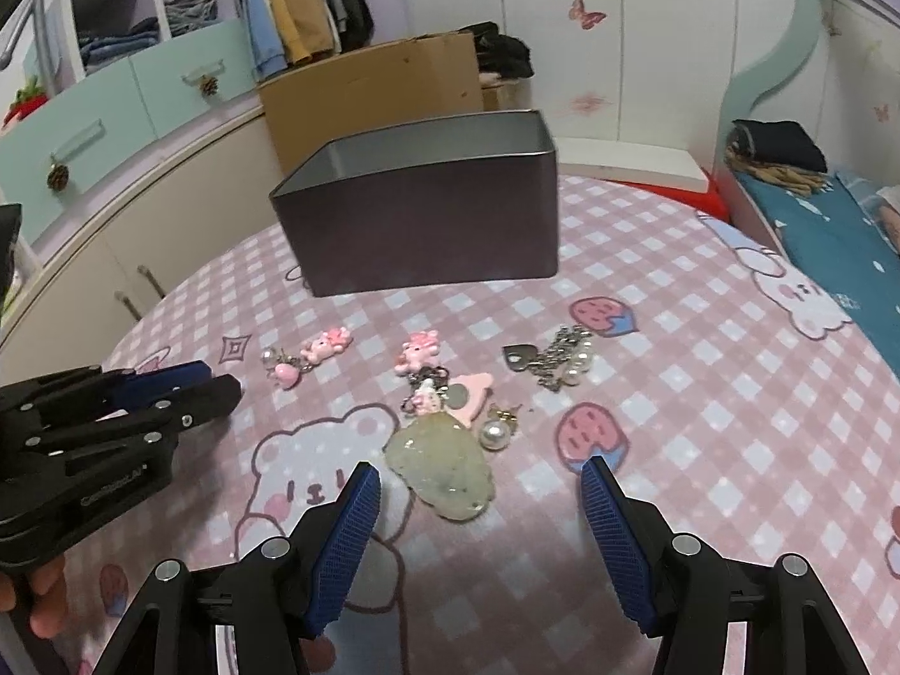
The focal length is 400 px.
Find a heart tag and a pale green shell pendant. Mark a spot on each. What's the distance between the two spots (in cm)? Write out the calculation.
Heart tag: at (521, 357), depth: about 16.7 cm
Pale green shell pendant: at (442, 466), depth: about 13.4 cm
Offset in the image plane: about 5.0 cm
Depth offset = 16.7 - 13.4 = 3.3 cm
Total distance = sqrt(offset in the image plane^2 + depth offset^2) = sqrt(5.0^2 + 3.3^2) = 6.0 cm
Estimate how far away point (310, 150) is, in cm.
76.7
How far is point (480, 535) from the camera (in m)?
0.121
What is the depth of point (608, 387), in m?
0.152
